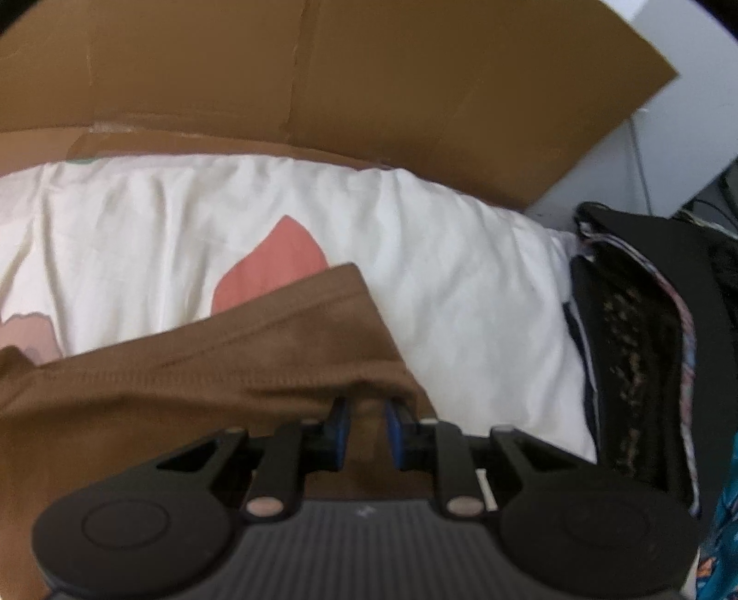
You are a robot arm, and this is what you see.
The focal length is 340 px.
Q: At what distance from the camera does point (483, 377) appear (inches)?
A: I'd say 8.0 in.
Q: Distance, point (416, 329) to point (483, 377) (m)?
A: They're about 0.053 m apart.
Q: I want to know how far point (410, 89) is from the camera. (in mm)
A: Point (410, 89) sits about 212 mm away.
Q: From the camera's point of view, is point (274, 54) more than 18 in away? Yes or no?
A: no
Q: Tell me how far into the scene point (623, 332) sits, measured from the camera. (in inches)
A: I'd estimate 7.5 in.
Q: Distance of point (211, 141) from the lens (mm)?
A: 232 mm or so.
